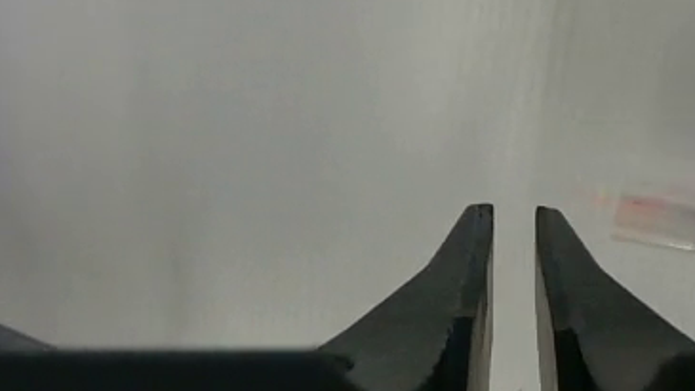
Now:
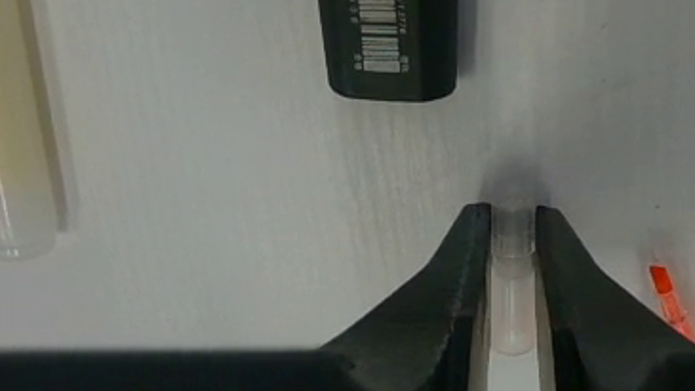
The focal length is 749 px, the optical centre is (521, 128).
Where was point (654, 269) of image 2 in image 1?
out of view
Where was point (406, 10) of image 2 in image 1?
out of view
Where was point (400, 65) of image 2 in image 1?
out of view
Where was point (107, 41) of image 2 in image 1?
out of view
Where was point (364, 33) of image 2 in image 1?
out of view
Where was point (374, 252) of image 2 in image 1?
out of view
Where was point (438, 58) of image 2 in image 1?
out of view
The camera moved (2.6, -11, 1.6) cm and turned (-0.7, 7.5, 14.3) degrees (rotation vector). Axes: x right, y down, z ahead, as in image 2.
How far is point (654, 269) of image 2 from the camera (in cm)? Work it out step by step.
Same point in image 1: out of view, so can't triangulate
Depth ≈ 14.7 cm
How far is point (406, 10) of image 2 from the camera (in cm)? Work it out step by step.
Same point in image 1: out of view, so can't triangulate
Depth ≈ 12.7 cm
